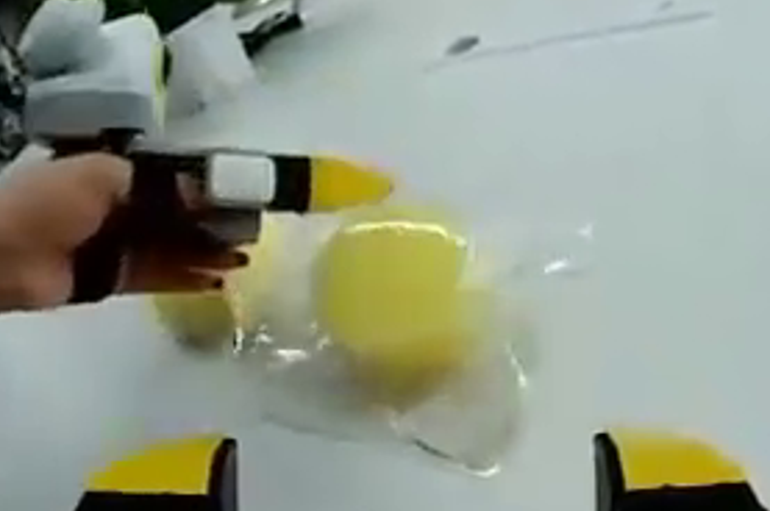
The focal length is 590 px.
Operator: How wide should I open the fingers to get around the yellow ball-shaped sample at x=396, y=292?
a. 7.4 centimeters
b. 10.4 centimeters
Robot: a. 7.4 centimeters
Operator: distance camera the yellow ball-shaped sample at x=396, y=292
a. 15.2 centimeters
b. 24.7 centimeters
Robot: b. 24.7 centimeters
